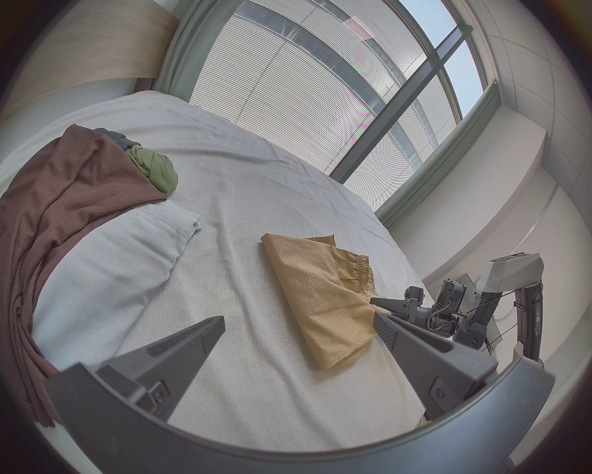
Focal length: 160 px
[INFO] lens-to-point (x=247, y=151) distance: 58 cm
[INFO] greater camera distance (point (x=161, y=190), point (x=387, y=197)): point (x=387, y=197)
[INFO] camera range to point (x=238, y=210): 32 cm
